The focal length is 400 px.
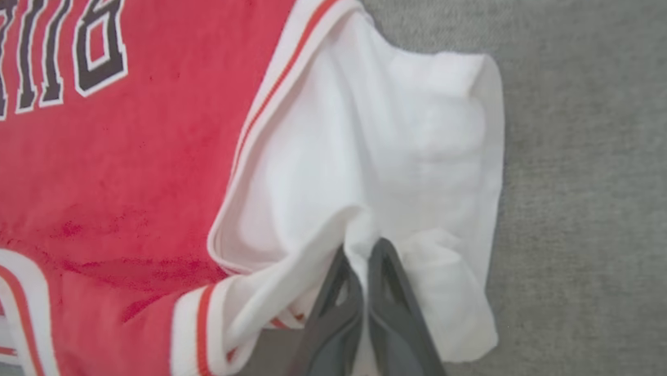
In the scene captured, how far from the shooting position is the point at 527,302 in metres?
0.116

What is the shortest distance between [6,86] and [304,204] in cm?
16.2

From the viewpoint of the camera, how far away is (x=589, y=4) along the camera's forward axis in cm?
11.5

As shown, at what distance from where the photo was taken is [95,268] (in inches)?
6.18

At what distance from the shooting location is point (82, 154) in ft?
0.528

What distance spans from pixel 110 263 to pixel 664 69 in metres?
0.195

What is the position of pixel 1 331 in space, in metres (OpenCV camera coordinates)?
(-0.142, 0.061, 0.176)

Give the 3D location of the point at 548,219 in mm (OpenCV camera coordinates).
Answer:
(63, 9, 115)

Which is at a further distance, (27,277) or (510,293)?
(27,277)

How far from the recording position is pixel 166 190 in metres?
0.148

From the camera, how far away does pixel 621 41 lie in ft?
0.366

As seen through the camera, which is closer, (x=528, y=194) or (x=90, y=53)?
(x=528, y=194)

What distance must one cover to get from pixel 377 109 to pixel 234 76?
0.055 meters

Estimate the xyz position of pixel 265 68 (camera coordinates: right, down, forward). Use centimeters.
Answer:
(-2.0, -3.6, 12.3)

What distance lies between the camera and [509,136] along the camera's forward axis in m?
0.120

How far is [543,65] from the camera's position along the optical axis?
11.8 centimetres

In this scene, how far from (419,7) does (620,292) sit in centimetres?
10.6

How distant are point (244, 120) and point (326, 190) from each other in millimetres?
43

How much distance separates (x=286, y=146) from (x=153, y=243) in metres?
0.070

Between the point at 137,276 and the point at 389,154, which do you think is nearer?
the point at 389,154

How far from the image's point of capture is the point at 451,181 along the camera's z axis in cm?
10.5
